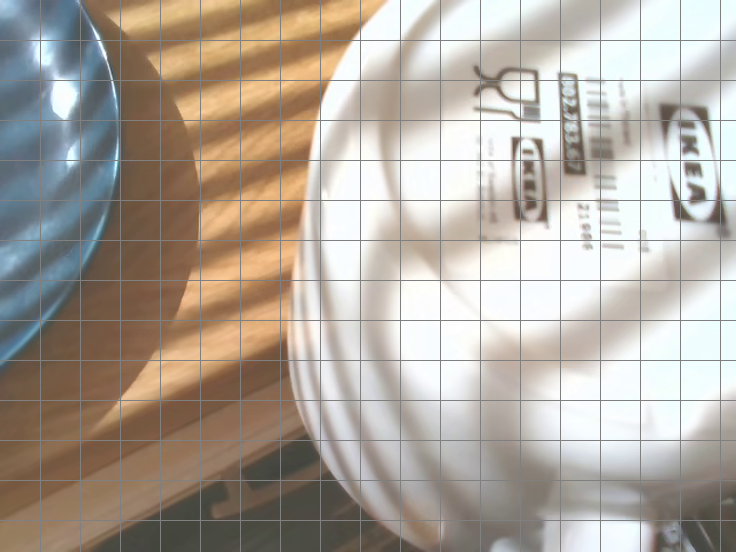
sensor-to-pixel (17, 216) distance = 24.4 centimetres.
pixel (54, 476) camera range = 23.4 centimetres.
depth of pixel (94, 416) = 23.7 centimetres.
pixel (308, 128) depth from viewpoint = 29.1 centimetres.
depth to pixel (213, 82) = 28.5 centimetres.
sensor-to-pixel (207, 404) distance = 25.1 centimetres.
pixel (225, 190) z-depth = 27.2 centimetres.
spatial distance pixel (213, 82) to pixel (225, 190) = 4.9 centimetres.
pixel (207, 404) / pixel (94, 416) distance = 3.7 centimetres.
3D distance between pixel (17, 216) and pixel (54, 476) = 9.1 centimetres.
